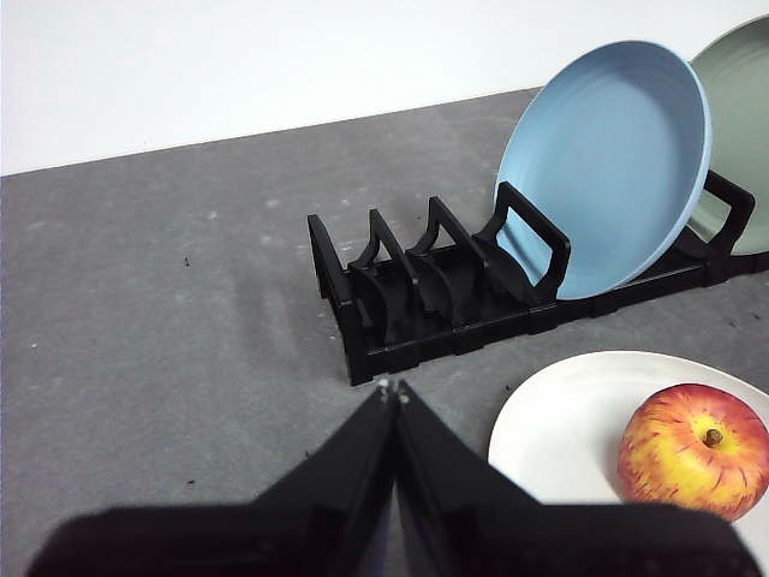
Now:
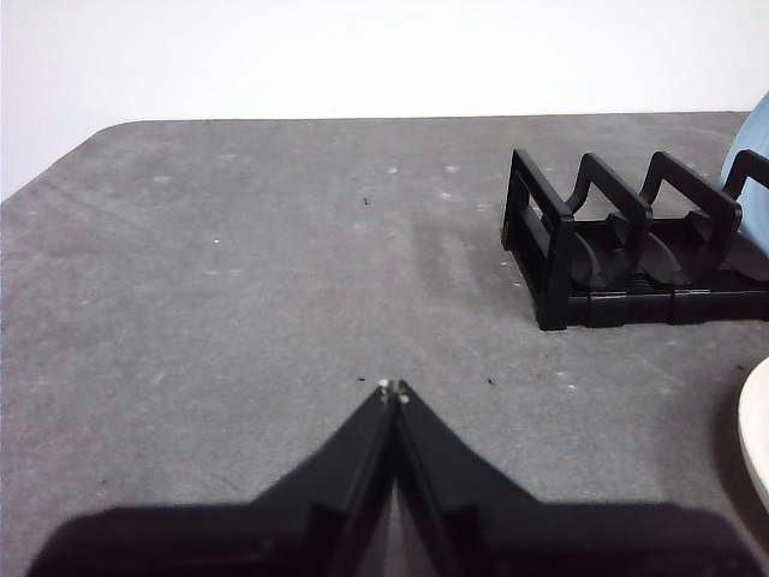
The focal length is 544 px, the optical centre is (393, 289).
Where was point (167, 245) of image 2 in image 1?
out of view
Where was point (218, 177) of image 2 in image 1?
[27, 257]
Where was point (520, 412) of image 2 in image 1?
hidden
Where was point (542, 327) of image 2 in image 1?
[352, 383]
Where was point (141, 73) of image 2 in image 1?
out of view
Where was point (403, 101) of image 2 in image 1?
[217, 124]
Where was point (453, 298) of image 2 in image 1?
[274, 367]
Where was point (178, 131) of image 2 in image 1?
out of view
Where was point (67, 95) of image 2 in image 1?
out of view
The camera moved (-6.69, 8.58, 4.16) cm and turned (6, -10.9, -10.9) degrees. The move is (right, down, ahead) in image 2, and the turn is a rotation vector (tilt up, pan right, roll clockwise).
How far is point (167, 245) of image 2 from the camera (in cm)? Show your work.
Match in image 1: out of view, so can't triangulate
Depth ≈ 44.0 cm
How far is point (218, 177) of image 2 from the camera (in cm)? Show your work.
Match in image 1: (27, 257)
Lens distortion: small
Corrected for the turn = (27, 257) rotated by (-6, 10.9, 10.9) degrees = (169, 262)
Parallax in y = 262 - 177 = 85 px
Pixels from centre = 262 - 289 = -27 px
Depth = (focal length * move down - pixels from centre * move ahead) / parallax = (544 * 8.58 - (-27) * 4.16) / 85 = (4667.52 - (-112.32)) / 85 = 4779.84 / 85 = 56.2 cm
